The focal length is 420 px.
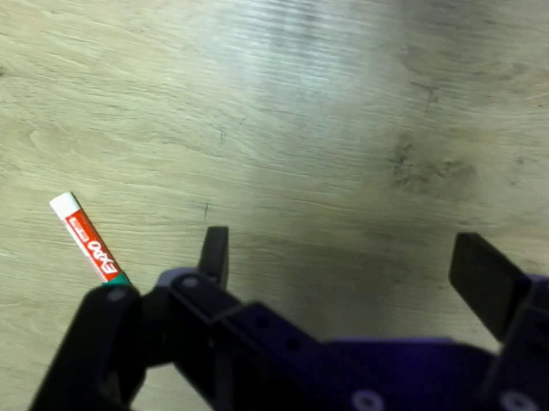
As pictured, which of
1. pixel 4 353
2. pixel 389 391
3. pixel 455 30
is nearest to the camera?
pixel 389 391

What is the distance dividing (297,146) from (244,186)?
0.054m

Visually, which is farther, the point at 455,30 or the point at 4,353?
the point at 4,353

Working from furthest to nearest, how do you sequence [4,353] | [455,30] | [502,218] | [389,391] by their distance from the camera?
[4,353] → [502,218] → [455,30] → [389,391]

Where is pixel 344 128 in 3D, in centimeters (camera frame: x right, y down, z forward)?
(5.4, -6.0, 32.8)

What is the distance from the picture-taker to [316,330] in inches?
14.83

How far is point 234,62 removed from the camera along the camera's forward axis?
1.036 ft

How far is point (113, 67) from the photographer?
319 mm

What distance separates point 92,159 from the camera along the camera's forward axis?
0.340 m

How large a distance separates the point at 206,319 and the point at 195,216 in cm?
25.9

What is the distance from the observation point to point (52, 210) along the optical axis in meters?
0.353

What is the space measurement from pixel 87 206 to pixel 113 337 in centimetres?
29.0

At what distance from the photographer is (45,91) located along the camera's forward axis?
325 millimetres

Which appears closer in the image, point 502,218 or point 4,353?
point 502,218

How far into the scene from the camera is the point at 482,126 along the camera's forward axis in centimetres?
32.5

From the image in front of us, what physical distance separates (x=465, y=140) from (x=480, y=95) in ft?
0.110

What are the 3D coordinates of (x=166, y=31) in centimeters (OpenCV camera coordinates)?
(-8.1, -13.1, 31.0)

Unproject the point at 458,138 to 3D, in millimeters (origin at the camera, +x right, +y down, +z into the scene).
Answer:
(140, -51, 328)

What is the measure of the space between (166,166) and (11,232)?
0.155 meters

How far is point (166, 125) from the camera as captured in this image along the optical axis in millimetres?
331

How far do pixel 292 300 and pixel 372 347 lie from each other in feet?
0.914

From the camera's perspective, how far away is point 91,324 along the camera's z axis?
0.312 feet

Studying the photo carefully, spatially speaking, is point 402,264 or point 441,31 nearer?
point 441,31
